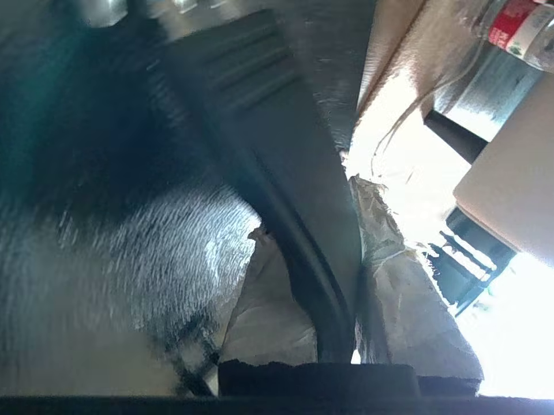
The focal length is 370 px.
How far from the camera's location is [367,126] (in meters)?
0.600

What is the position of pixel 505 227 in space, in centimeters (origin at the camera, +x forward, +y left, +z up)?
(59.4, -38.1, -3.3)

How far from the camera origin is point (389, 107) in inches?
24.02

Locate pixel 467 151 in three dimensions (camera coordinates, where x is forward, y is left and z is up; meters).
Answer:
(0.685, -0.362, 0.107)

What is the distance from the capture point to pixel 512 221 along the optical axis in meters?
0.586

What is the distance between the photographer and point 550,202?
0.542 metres

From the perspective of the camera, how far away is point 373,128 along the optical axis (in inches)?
24.46

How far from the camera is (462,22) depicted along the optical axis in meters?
0.532

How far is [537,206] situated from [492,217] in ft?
0.230

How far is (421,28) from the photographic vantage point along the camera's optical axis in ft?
1.666

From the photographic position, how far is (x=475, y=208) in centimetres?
63.3

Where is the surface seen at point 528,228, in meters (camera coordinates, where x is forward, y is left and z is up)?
(0.569, -0.402, -0.034)

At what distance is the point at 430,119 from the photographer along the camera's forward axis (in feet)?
2.425
